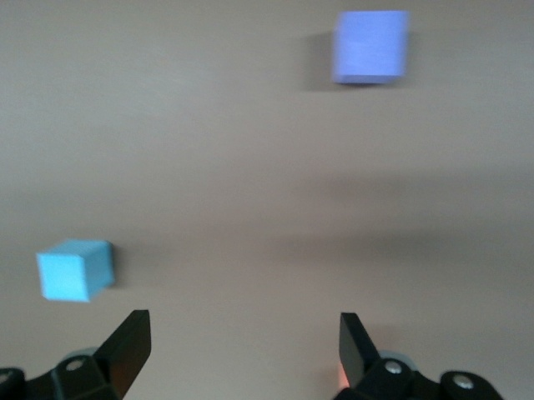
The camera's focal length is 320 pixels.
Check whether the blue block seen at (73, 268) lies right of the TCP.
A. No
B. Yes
A.
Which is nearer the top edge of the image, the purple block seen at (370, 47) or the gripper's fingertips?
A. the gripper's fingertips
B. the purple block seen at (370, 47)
B.
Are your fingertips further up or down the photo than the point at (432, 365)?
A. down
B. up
B.
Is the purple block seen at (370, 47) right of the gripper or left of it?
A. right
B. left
A.
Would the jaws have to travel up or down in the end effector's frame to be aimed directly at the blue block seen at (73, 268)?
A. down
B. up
A.
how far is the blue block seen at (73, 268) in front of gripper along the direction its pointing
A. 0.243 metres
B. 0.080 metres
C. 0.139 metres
A.
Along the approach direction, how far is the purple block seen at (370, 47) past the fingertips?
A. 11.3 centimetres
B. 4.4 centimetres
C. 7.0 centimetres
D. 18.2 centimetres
D.
